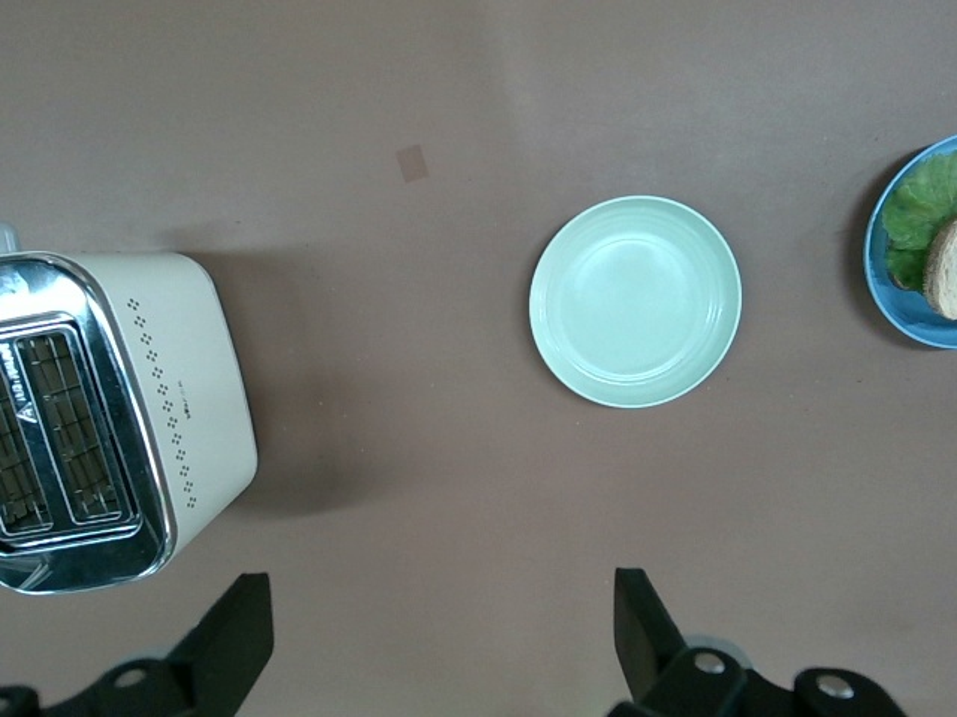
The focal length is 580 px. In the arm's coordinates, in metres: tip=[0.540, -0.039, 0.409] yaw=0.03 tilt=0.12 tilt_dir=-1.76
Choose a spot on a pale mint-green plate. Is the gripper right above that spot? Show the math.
Pale mint-green plate: at (636, 284)
Where the gripper would land: (484, 341)
Error right in the image: about 0.148 m
Error up in the image: about 0.054 m
Image right, in the arm's axes = (cos(yaw), sin(yaw)) = (cos(0.03), sin(0.03)) = (1.000, 0.030)
Image up, in the arm's axes = (-sin(yaw), cos(yaw)) = (-0.030, 1.000)
Move = error right * image right + error up * image up = 0.148 * (1.000, 0.030) + 0.054 * (-0.030, 1.000) = (0.146, 0.058) m
Goal = tip + move = (0.540, -0.039) + (0.146, 0.058) = (0.686, 0.019) m
Distance to move = sqrt(0.146^2 + 0.058^2) = 0.157 m
Lined up (within 0.02 m)? 0.157 >= 0.02, so no
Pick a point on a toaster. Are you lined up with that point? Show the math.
Toaster: at (127, 444)
Where the gripper would land: (484, 341)
Error right in the image: about -0.251 m
Error up in the image: about -0.040 m
Image right, in the arm's axes = (cos(yaw), sin(yaw)) = (cos(0.03), sin(0.03)) = (1.000, 0.030)
Image up, in the arm's axes = (-sin(yaw), cos(yaw)) = (-0.030, 1.000)
Move = error right * image right + error up * image up = -0.251 * (1.000, 0.030) + (-0.040) * (-0.030, 1.000) = (-0.250, -0.048) m
Goal = tip + move = (0.540, -0.039) + (-0.250, -0.048) = (0.290, -0.087) m
Distance to move = sqrt((-0.250)^2 + (-0.048)^2) = 0.255 m
Lined up (within 0.02 m)? 0.255 >= 0.02, so no
